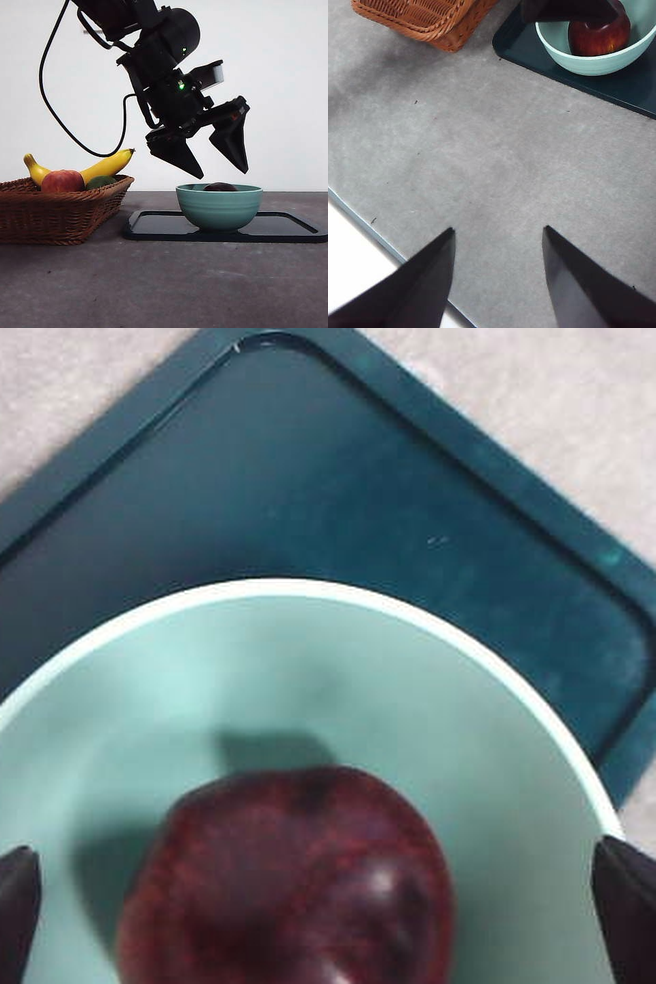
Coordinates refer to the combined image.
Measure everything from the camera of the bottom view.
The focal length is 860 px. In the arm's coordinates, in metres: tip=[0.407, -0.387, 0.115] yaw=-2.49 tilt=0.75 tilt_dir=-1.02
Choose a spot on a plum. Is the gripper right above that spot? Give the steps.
Plum: at (288, 934)
Where the gripper would land: (316, 884)
Gap right in the image ~ -0.004 m
Gap up in the image ~ -0.008 m
Image right, in the arm's axes = (cos(yaw), sin(yaw)) = (cos(-2.49), sin(-2.49)) = (-0.795, -0.606)
Image up, in the arm's axes = (-sin(yaw), cos(yaw)) = (0.606, -0.795)
Move = gap right * image right + gap up * image up = -0.004 * (-0.795, -0.606) + (-0.008) * (0.606, -0.795) = (-0.002, 0.009) m
Goal = tip + move = (0.407, -0.387) + (-0.002, 0.009) = (0.405, -0.378) m
Length of the move = sqrt((-0.002)**2 + 0.009**2) = 0.009 m
Lined up (within 0.02 m)? 0.009 < 0.02, so yes
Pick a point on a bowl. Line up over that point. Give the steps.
Bowl: at (268, 659)
Where the gripper would land: (316, 884)
Gap right in the image ~ -0.008 m
Gap up in the image ~ 0.049 m
Image right, in the arm's axes = (cos(yaw), sin(yaw)) = (cos(-2.49), sin(-2.49)) = (-0.795, -0.606)
Image up, in the arm's axes = (-sin(yaw), cos(yaw)) = (0.606, -0.795)
Move = gap right * image right + gap up * image up = -0.008 * (-0.795, -0.606) + 0.049 * (0.606, -0.795) = (0.036, -0.034) m
Goal = tip + move = (0.407, -0.387) + (0.036, -0.034) = (0.443, -0.421) m
Length of the move = sqrt(0.036**2 + (-0.034)**2) = 0.050 m
Lined up before the move (within 0.02 m)? 0.050 >= 0.02, so no
